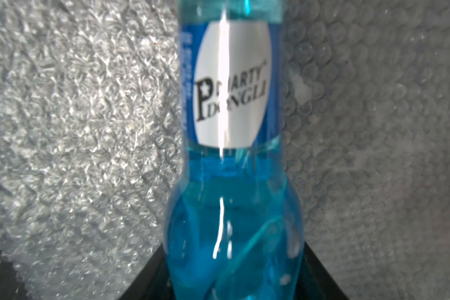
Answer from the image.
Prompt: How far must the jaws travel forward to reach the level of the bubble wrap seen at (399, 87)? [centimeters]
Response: 6.8 centimeters.

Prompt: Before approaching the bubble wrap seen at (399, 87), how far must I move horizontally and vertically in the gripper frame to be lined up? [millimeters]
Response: Right 111 millimeters and up 57 millimeters.

